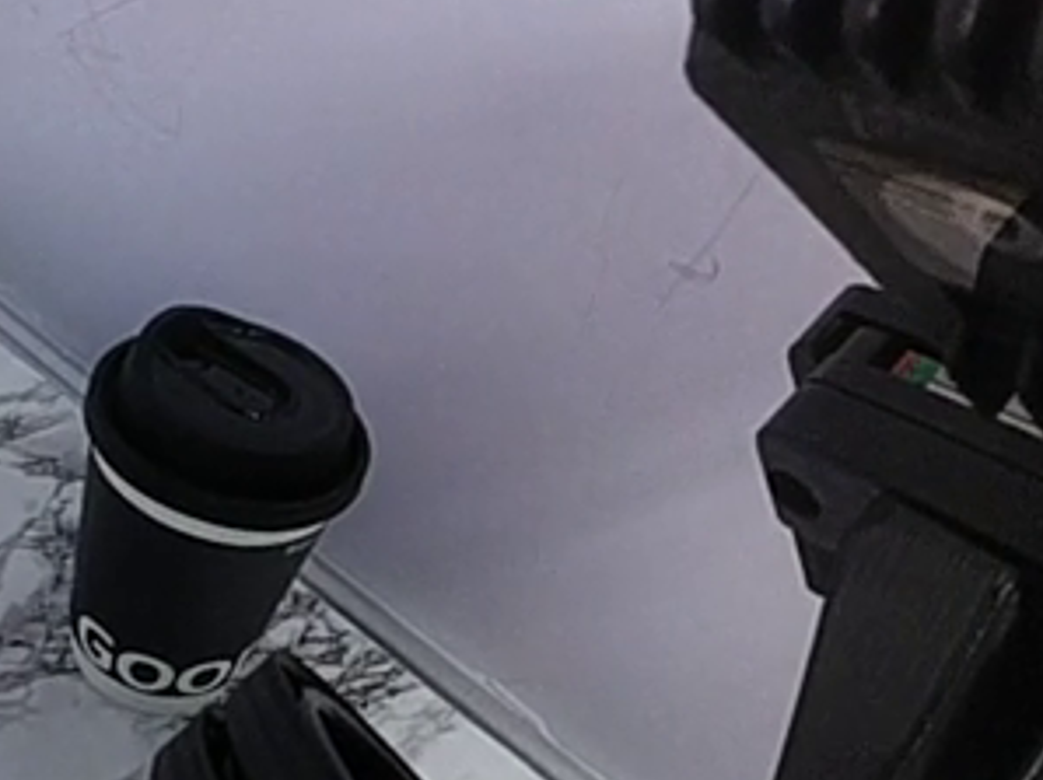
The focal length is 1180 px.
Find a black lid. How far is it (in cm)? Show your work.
Pixel: (211, 410)
Endpoints: (92, 376), (365, 466)
Apparent span = sqrt((365 - 92)**2 + (466 - 376)**2) = 287 px
Actual span ~ 8.8 cm
Depth = focal length * actual span / apparent span = 1180 * 8.8 / 287 = 36.2 cm
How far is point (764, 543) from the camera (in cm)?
44.5
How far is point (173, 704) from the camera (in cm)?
40.5
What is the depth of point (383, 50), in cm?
45.6
